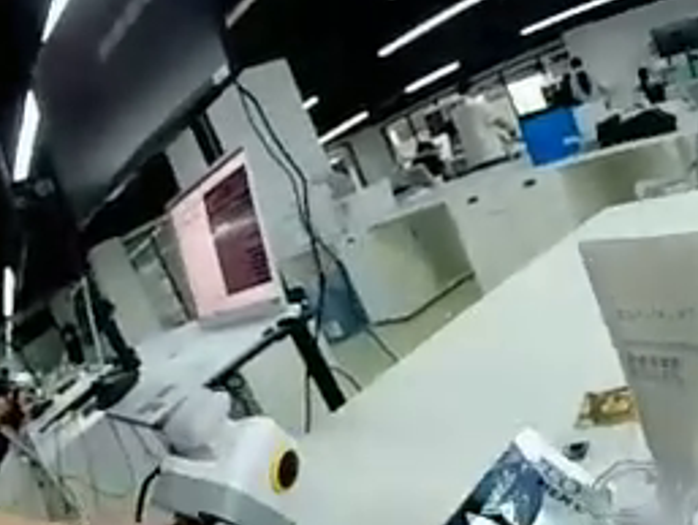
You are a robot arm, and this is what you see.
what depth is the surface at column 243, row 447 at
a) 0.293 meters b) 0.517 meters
a)
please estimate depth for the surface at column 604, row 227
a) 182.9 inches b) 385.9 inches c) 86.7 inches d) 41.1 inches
d)
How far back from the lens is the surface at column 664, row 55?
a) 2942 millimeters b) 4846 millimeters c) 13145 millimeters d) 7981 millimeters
b)
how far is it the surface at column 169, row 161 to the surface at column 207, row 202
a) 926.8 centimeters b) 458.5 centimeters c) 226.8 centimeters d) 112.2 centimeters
b)
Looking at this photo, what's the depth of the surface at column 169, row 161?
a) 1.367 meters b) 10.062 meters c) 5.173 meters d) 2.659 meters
c)
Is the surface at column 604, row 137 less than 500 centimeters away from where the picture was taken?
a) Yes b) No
a)
